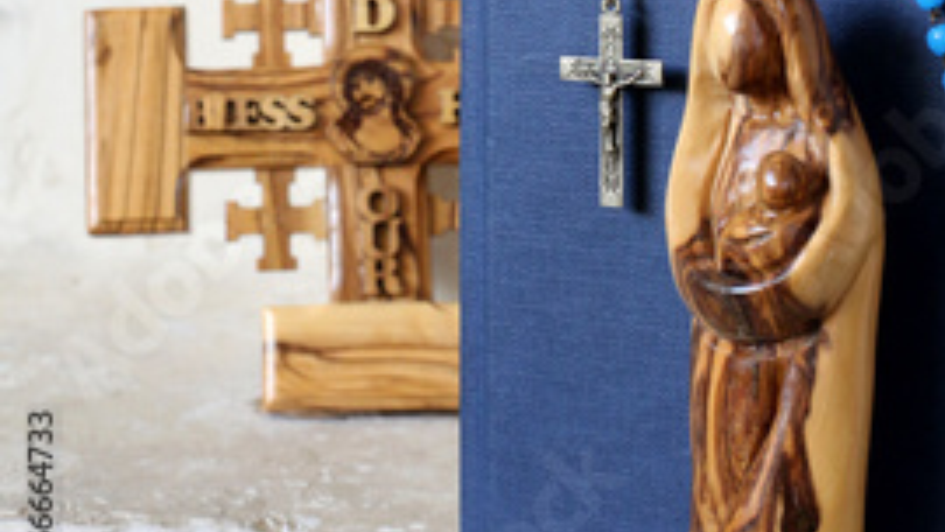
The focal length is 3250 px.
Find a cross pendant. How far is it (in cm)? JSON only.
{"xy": [610, 96], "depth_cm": 63.1}
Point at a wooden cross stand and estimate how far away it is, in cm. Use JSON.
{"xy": [313, 117], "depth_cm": 80.0}
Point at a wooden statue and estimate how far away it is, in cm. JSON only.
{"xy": [775, 358], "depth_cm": 59.6}
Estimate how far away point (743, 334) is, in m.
0.595
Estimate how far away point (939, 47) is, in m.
0.608
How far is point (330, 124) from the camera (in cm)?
80.1
